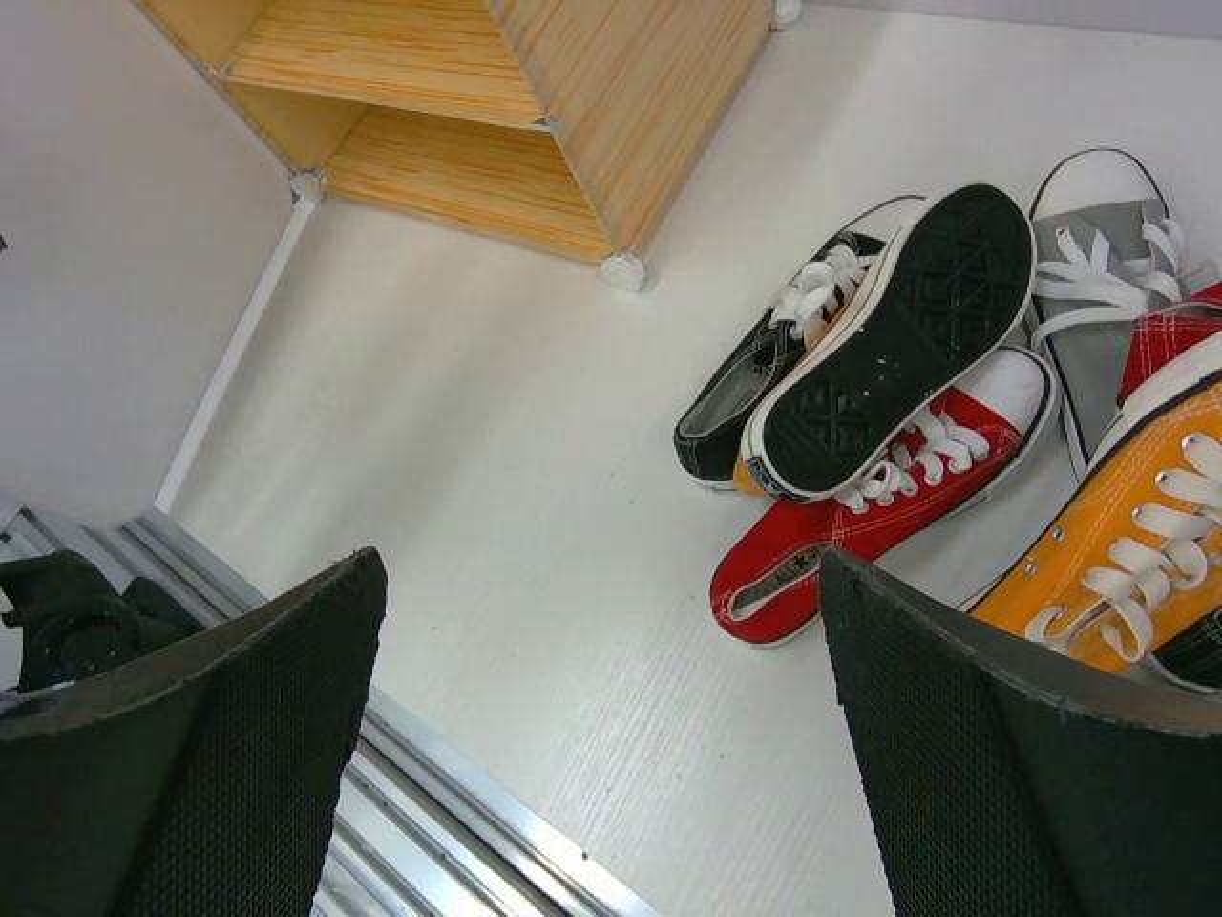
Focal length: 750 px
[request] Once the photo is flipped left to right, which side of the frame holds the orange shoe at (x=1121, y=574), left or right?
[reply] Left.
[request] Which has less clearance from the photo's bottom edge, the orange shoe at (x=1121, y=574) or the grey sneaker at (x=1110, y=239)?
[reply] The orange shoe.
